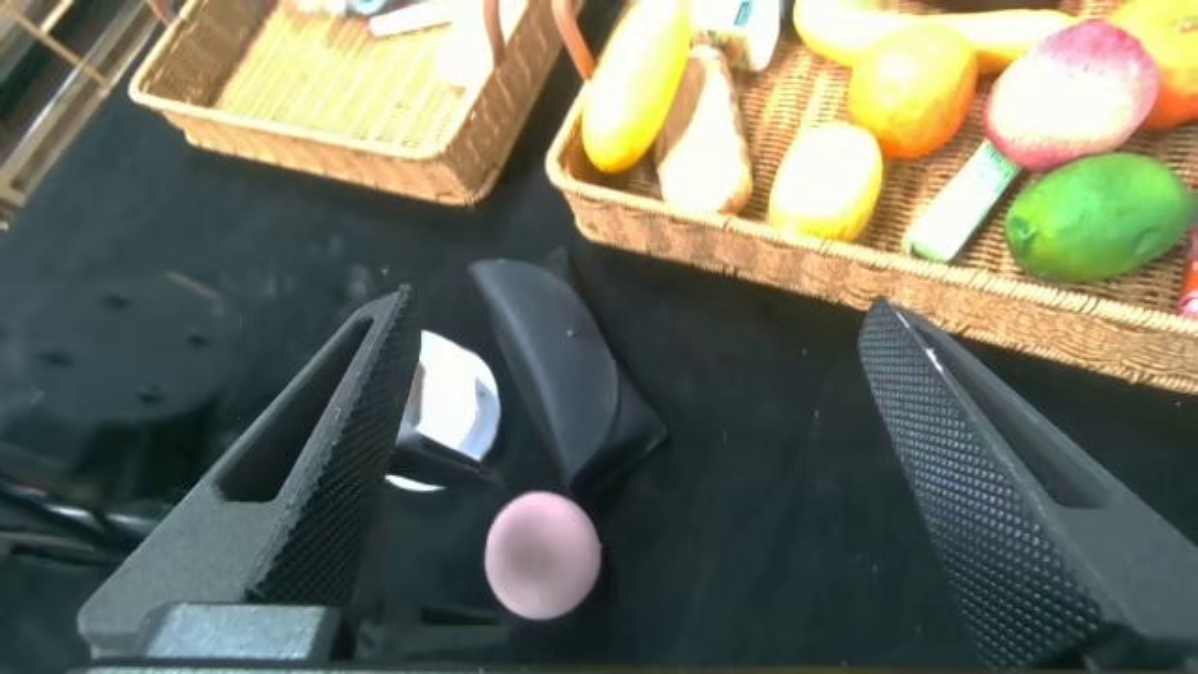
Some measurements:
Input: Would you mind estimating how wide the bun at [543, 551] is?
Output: My estimate is 6.6 centimeters.
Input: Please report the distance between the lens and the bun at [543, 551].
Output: Estimated at 33.8 centimeters.
